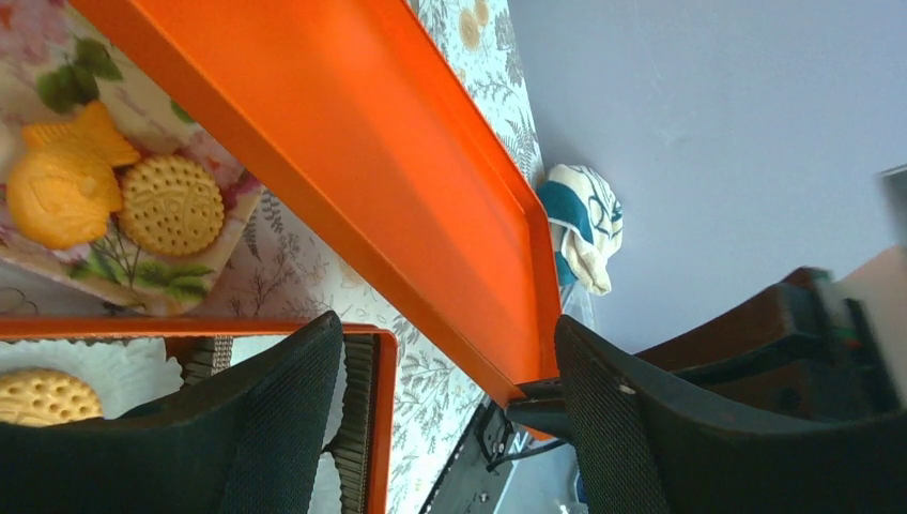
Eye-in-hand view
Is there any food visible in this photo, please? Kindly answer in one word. Yes
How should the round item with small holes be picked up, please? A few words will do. Gently, by its edges
Pick whichever of the floral tray at pixel <203, 257> and the lid at pixel <354, 139> is closer to the fingertips. the lid
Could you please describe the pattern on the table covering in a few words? Pale with grey plant prints
